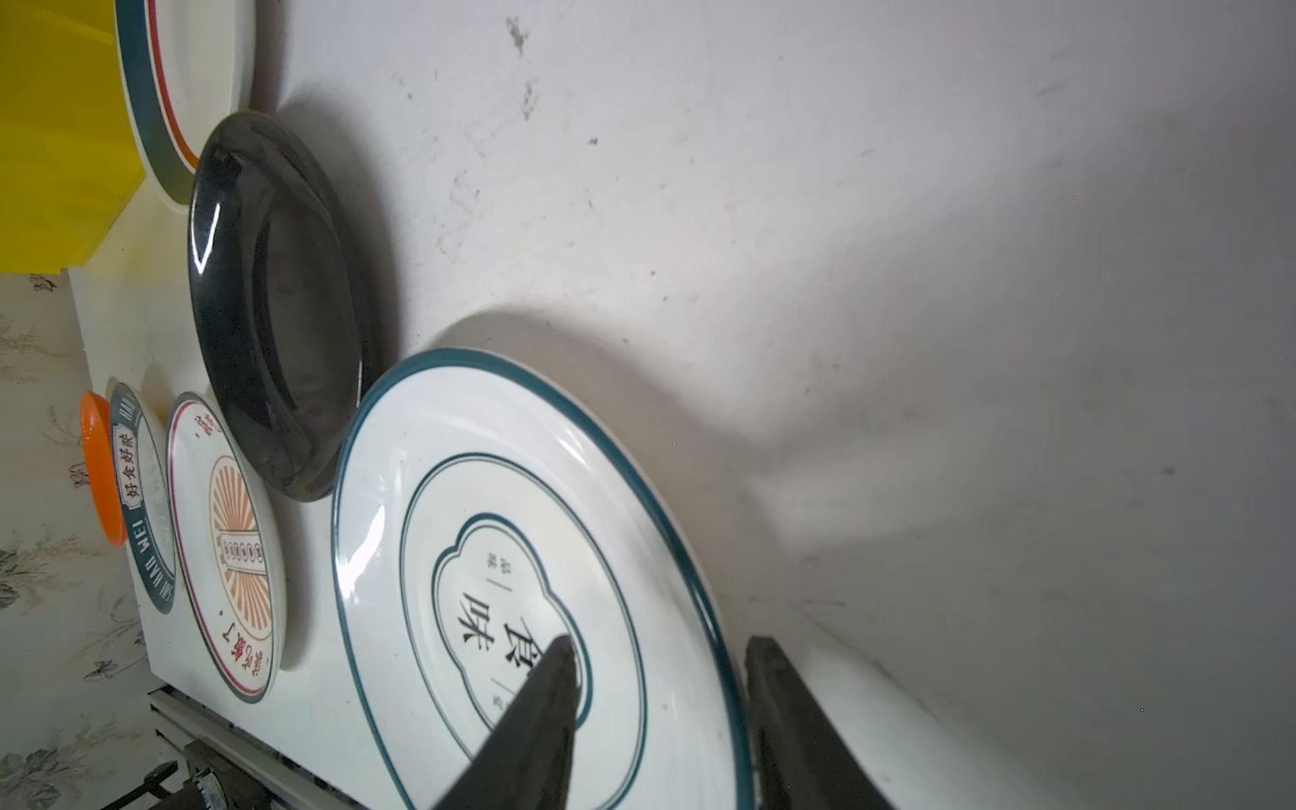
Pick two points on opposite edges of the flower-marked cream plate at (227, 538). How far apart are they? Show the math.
Real span: about 17.6 cm
Edges: (200, 398), (256, 701)
Span in pixels = sqrt((256 - 200)^2 + (701 - 398)^2) = 308 px
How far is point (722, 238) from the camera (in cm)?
10.0
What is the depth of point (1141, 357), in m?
0.068
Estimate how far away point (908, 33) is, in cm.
7.8
